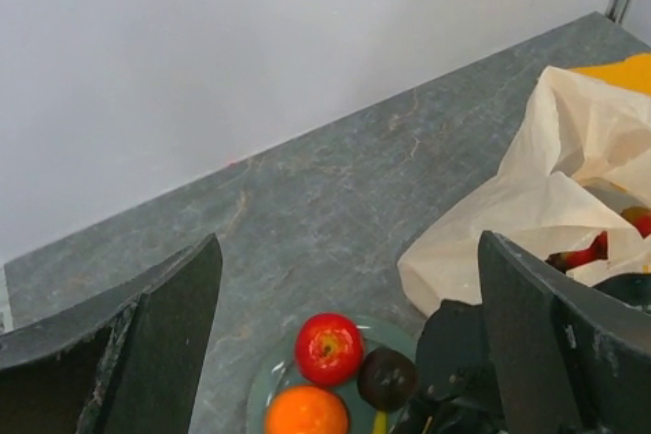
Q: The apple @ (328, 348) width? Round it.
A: 7 centimetres
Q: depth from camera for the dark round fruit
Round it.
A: 57 centimetres
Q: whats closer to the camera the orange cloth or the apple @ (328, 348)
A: the apple
